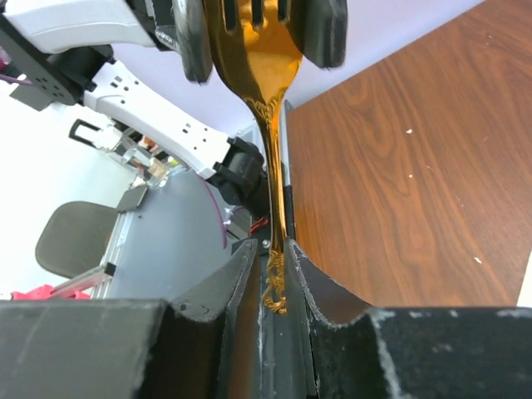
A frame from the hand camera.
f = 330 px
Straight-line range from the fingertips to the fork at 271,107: sixty-nine millimetres.
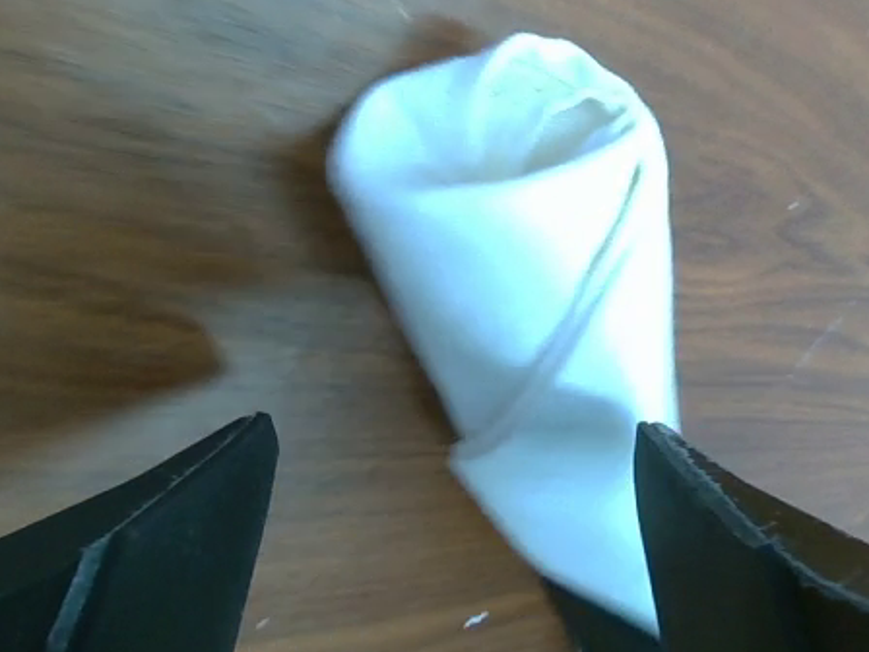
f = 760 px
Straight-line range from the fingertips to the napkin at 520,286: thirty-two millimetres.
